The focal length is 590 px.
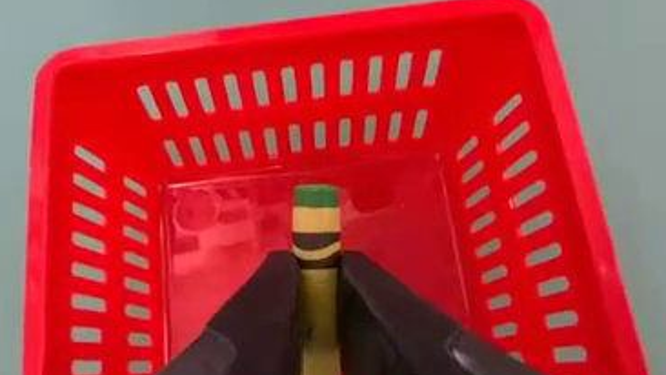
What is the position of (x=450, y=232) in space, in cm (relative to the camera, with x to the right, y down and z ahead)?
(3.3, 1.3, 17.7)

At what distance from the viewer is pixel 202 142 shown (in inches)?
6.38

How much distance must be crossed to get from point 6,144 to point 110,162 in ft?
0.218

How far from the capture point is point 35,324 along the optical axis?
108 mm

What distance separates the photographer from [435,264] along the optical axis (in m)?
0.174

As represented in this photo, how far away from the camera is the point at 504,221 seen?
0.499ft

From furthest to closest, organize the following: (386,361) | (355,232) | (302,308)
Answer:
(355,232) > (302,308) > (386,361)

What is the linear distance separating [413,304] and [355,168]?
0.100 m

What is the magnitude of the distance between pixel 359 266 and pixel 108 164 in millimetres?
77

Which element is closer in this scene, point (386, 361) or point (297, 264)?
point (386, 361)

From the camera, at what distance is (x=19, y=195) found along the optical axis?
18.0 centimetres

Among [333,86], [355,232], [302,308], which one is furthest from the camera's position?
[355,232]

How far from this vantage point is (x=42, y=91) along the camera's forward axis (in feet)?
0.402

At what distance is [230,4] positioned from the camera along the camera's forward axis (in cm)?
20.3

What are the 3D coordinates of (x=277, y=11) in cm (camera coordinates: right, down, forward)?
(-2.0, -6.1, 20.2)

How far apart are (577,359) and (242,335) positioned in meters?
0.089

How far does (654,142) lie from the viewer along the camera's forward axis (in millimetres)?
189

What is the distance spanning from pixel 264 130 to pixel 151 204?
40 millimetres

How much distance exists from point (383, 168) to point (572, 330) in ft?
0.238

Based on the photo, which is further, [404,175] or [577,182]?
[404,175]

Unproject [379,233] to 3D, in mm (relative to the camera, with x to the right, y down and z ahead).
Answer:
(13, 14, 177)

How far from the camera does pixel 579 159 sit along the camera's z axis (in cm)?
12.4
